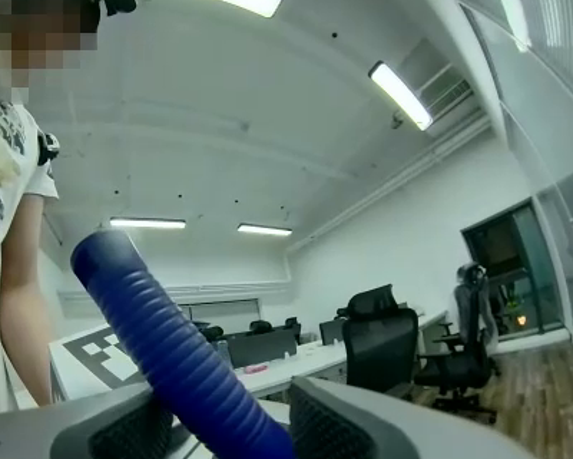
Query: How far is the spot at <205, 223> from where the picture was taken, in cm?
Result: 461.9 cm
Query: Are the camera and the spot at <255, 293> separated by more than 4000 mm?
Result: Yep
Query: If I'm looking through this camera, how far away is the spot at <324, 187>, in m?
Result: 4.636 m
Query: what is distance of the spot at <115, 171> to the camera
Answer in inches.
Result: 105.0 in
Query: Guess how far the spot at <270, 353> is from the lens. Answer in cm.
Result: 169.8 cm
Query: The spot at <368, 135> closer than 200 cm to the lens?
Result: Nope
